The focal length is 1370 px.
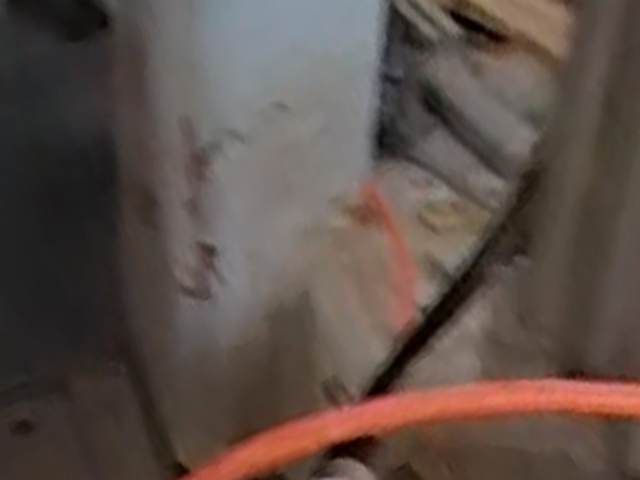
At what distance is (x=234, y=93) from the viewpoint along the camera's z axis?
0.869 meters

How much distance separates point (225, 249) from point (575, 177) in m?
0.669

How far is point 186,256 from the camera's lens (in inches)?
38.77

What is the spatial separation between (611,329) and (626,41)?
0.067 metres

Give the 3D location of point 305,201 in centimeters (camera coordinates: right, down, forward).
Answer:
(-1.0, -2.7, 95.6)

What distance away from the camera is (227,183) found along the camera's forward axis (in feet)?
3.050

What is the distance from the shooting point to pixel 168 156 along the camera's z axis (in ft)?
3.029

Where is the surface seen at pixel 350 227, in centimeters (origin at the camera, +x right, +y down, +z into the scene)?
(2.2, -0.9, 97.9)

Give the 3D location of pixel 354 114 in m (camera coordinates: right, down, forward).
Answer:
(0.023, -0.083, 0.905)

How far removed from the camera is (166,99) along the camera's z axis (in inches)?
34.63

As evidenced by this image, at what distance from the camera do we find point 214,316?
3.360 feet

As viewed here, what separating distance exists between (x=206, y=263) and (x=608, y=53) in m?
0.708

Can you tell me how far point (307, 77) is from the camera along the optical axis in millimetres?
867

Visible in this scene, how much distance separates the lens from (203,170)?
3.008ft

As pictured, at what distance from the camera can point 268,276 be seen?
3.281ft

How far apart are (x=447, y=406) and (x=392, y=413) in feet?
0.039
